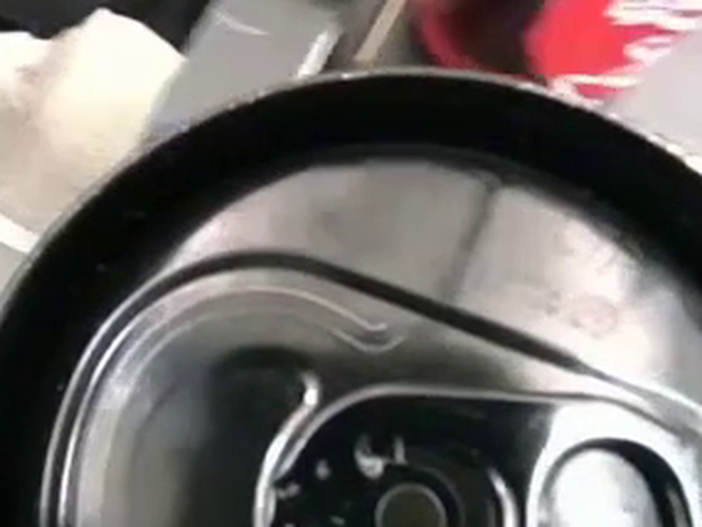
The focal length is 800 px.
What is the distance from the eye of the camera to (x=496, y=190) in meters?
0.09

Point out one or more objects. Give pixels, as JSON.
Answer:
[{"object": "dark-topped can", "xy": [429, 483]}]

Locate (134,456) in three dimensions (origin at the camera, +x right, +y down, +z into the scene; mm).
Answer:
(-23, 20, 81)

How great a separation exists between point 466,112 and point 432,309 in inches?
0.93

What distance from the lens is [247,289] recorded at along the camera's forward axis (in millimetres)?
87

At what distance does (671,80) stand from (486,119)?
156 mm

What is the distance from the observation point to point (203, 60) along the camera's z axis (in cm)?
15.7

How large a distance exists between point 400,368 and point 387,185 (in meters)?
0.02

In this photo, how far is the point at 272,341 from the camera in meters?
0.09

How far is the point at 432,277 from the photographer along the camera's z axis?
0.09 meters

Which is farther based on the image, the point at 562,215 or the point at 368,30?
the point at 368,30

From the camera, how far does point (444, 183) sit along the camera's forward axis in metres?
0.09

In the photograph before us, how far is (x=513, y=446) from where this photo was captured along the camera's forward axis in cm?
8.1

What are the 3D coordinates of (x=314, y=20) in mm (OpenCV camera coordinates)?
(-8, -49, 161)

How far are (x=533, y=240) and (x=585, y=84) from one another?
11.6 centimetres

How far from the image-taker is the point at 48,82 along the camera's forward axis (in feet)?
3.33

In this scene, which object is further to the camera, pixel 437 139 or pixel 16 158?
pixel 16 158
